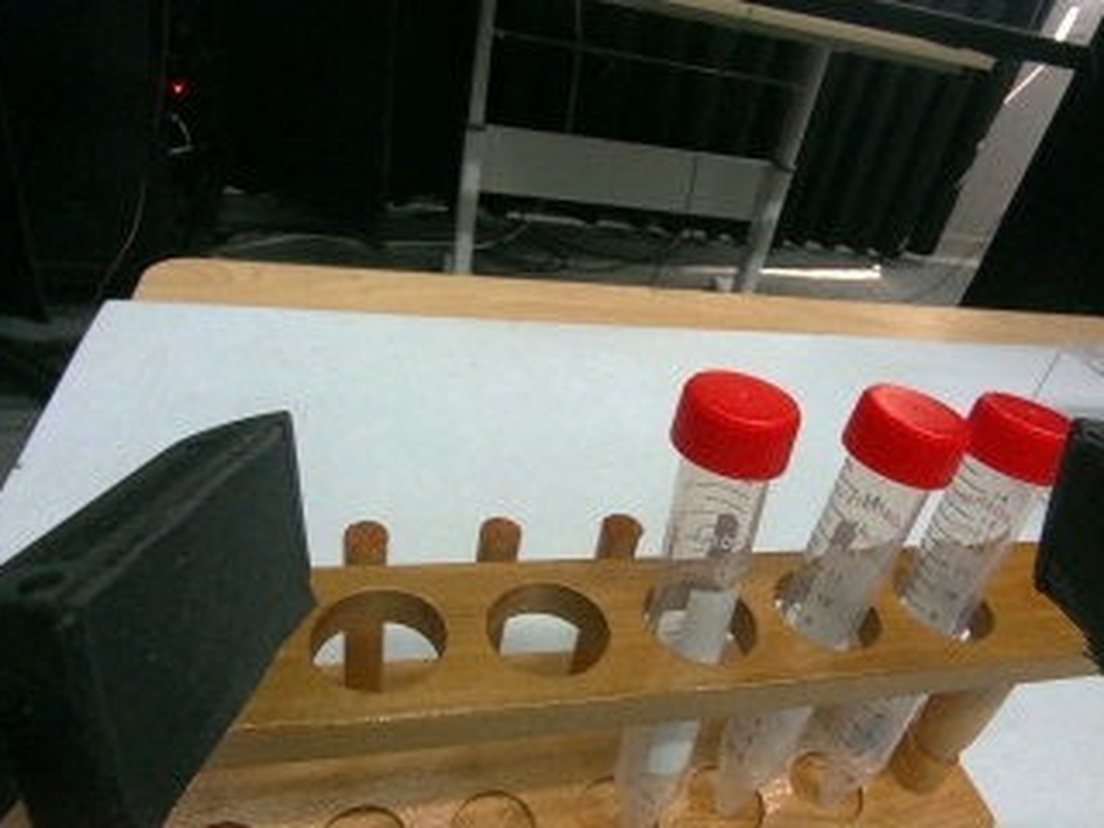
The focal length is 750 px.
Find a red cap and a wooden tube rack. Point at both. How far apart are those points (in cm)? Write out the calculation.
Red cap: pixel (736, 426), depth ~ 12.2 cm
Wooden tube rack: pixel (464, 736), depth ~ 12.5 cm
Offset in the image plane ~ 6.9 cm
Depth offset = 12.5 - 12.2 = 0.3 cm
Straight-line distance = sqrt(offset in the image plane**2 + depth offset**2) = sqrt(6.9**2 + 0.3**2) = 6.9 cm
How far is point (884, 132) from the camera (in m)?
2.35
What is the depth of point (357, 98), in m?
1.51
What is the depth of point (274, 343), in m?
0.35
